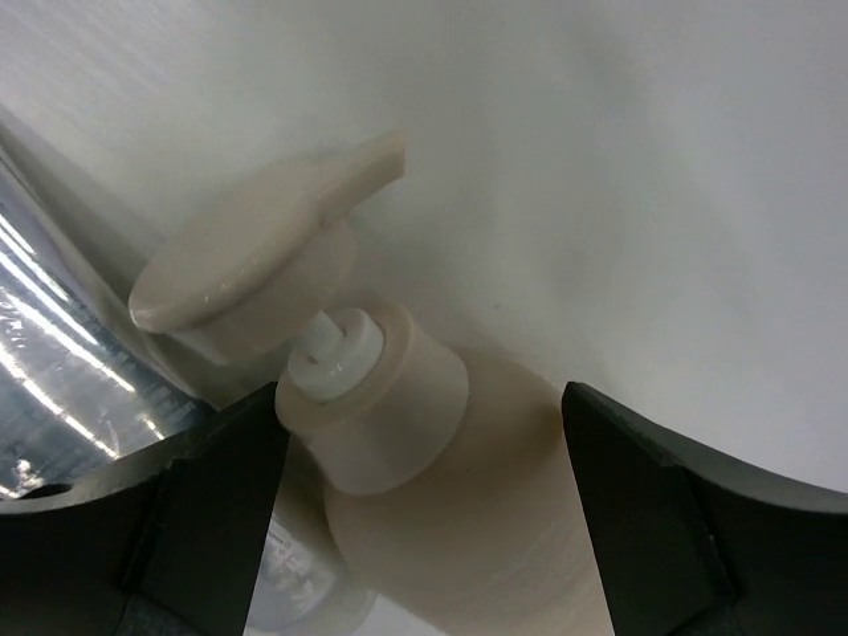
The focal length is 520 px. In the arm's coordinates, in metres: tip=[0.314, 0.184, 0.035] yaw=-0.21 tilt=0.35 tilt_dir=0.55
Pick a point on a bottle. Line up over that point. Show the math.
Bottle: at (433, 440)
Where the gripper would land: (423, 391)
Error right in the picture ≈ -0.004 m
Error up in the picture ≈ 0.007 m, ignoring height (the point only appears below the landing spot because of the viewpoint)
Picture right, in the arm's axes = (cos(yaw), sin(yaw)) = (cos(-0.21), sin(-0.21)) = (0.978, -0.208)
Picture up, in the arm's axes = (-sin(yaw), cos(yaw)) = (0.208, 0.978)
Move = error right × picture right + error up × picture up = -0.004 × (0.978, -0.208) + 0.007 × (0.208, 0.978) = (-0.002, 0.008) m
New position = tip + move = (0.314, 0.184) + (-0.002, 0.008) = (0.312, 0.192) m
Distance to move = √((-0.002)² + 0.008²) = 0.008 m
Lined up already (within 0.02 m)? 0.008 < 0.02, so yes
